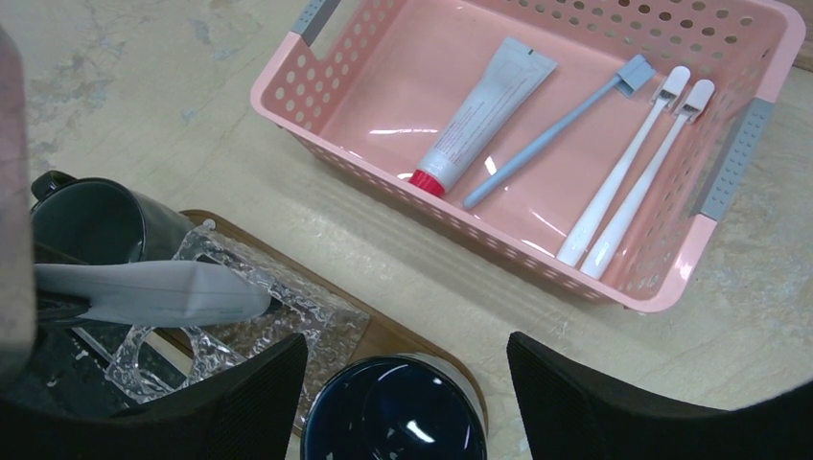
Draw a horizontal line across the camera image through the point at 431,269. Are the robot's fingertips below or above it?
Below

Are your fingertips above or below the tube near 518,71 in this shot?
Below

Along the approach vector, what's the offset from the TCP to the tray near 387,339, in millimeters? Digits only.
83

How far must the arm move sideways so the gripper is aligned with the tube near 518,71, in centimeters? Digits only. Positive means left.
-9.0

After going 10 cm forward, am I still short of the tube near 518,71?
Yes

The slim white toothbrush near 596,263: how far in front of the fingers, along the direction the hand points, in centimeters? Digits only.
12.2

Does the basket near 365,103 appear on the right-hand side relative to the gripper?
No

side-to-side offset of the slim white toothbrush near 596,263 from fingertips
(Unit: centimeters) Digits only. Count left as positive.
-13.6

